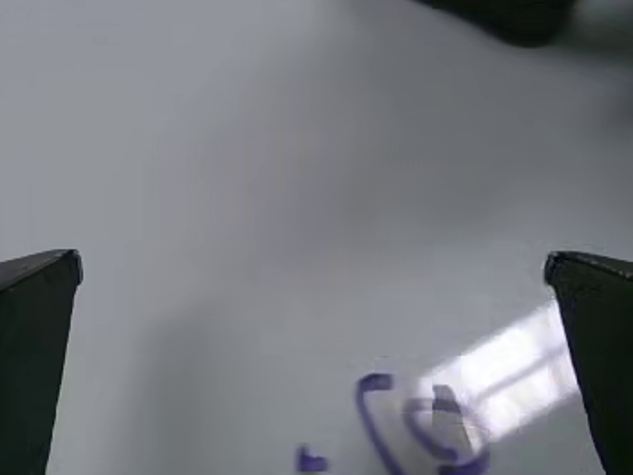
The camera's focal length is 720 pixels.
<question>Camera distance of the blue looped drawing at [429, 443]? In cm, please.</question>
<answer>14.5 cm</answer>
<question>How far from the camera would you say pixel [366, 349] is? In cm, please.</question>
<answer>15.1 cm</answer>
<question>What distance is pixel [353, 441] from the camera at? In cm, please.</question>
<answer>14.4 cm</answer>
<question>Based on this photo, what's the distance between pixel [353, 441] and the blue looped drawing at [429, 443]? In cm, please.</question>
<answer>1.5 cm</answer>
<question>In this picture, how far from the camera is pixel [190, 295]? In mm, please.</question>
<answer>152 mm</answer>
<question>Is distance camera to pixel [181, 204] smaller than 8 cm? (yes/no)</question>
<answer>no</answer>
